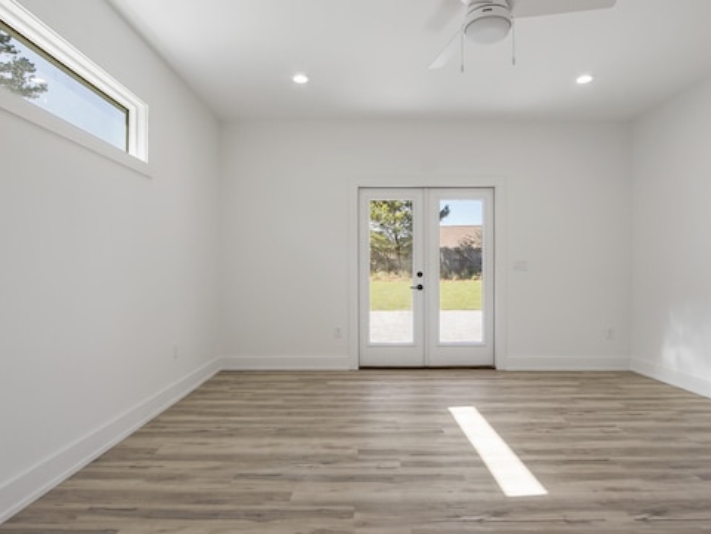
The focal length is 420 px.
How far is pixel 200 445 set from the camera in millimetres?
2728

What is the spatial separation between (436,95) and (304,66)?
1347 mm

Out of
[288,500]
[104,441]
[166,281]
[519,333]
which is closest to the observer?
[288,500]

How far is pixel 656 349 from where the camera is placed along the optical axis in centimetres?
440

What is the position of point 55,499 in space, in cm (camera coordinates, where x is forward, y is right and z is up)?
(210, -147, -114)

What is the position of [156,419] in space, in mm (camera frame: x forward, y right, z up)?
(3244, -1515, -1156)

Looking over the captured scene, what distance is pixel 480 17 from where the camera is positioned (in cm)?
231

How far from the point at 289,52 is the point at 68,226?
81.3 inches

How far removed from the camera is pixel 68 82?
251 cm

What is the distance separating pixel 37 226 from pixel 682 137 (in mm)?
5233

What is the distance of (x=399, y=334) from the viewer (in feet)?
16.3

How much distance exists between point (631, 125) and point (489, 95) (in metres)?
1.97

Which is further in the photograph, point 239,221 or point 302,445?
point 239,221

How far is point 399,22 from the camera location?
2.94 metres

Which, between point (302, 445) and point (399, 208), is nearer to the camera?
point (302, 445)

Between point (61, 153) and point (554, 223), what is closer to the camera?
point (61, 153)

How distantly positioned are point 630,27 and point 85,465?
4.53m

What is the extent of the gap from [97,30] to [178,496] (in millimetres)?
2730

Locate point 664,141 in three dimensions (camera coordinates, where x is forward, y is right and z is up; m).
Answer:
(4.29, 3.17, 1.28)

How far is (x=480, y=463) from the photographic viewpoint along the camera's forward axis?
96.1 inches

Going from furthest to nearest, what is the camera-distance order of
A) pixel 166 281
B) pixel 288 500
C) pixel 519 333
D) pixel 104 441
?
pixel 519 333
pixel 166 281
pixel 104 441
pixel 288 500

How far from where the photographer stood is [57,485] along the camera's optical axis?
2.22 meters

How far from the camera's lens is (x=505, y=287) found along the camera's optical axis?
4831 millimetres
